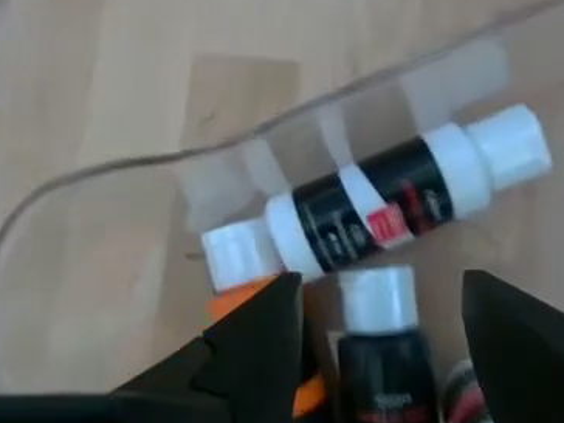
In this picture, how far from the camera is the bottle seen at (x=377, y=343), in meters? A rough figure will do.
Estimated at 0.16 m.
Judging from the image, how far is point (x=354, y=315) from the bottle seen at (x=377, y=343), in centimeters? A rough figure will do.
I get 1 cm.
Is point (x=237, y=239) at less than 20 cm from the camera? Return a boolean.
True
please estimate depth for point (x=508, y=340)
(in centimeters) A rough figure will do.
Roughly 8 cm.
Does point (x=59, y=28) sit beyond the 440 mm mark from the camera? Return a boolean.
False
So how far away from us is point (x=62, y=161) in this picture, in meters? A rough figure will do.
It's 0.23 m away.
